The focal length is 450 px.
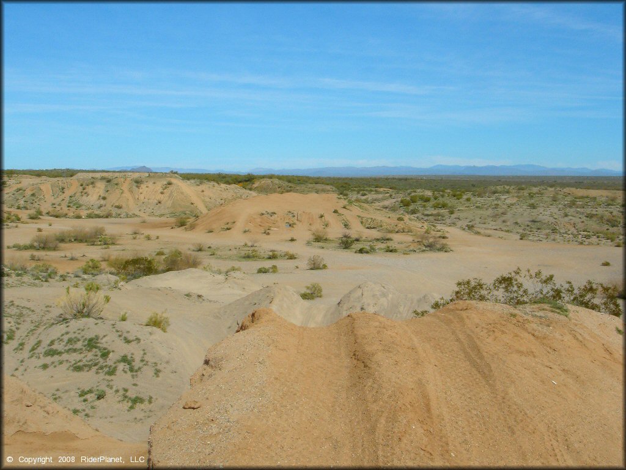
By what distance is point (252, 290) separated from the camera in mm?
19266

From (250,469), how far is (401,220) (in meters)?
37.7

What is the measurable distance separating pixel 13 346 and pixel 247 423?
7986 millimetres

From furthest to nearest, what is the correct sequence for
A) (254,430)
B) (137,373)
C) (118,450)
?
(137,373) > (118,450) > (254,430)

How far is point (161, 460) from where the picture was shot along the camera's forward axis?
5.85 m

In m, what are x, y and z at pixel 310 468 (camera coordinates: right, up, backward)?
(-0.03, -2.79, -5.40)

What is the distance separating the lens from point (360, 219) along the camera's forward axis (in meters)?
41.6

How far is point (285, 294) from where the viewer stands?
1530 centimetres

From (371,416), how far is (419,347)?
2.51 metres

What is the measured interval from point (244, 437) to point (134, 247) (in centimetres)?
2593

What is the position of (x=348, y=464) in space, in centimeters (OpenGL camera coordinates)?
(43, -280, -552)

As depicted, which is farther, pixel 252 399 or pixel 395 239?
pixel 395 239

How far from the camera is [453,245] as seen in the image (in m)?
32.3

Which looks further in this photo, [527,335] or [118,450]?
[527,335]

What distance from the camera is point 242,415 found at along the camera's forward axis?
250 inches

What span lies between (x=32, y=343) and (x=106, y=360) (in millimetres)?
2233

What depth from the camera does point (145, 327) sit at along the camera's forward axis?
475 inches

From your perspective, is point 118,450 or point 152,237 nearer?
point 118,450

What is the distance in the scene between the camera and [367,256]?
27.9 meters

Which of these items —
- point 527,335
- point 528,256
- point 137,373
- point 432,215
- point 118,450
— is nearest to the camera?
point 118,450

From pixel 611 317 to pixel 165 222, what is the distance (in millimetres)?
39904

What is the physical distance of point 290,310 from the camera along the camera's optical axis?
575 inches

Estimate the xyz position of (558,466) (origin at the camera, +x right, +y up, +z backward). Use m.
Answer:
(2.93, -2.75, -5.39)
